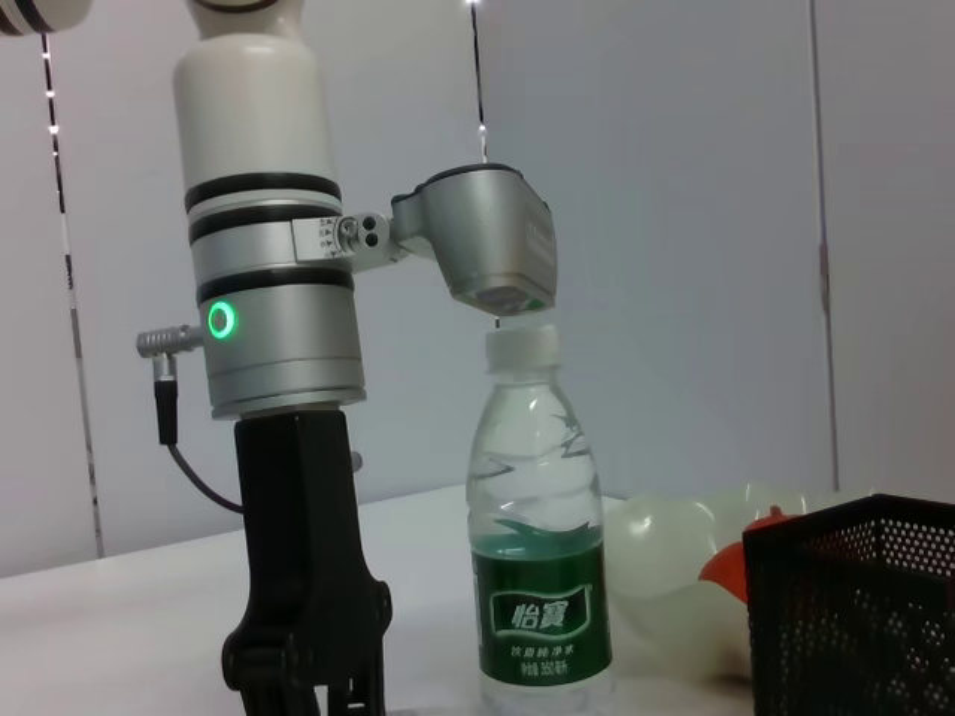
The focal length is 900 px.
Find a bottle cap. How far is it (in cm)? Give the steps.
Pixel: (515, 349)
Endpoints: (486, 352), (558, 346)
Size in pixels = √((558 - 486)² + (352 - 346)²) = 72 px
Physical size ≈ 3.1 cm
Depth = focal length · physical size / size in pixels = 900 · 3.1 / 72 = 38.8 cm
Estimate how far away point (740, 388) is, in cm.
70.2
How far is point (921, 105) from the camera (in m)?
0.557
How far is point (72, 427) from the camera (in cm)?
77.6
